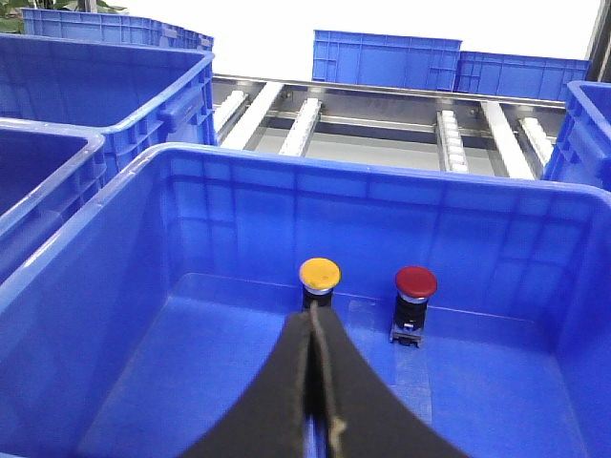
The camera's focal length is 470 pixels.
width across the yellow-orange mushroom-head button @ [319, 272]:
1.4 in.
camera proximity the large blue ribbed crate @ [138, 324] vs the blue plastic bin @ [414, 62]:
The large blue ribbed crate.
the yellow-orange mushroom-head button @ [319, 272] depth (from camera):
16.7 in.
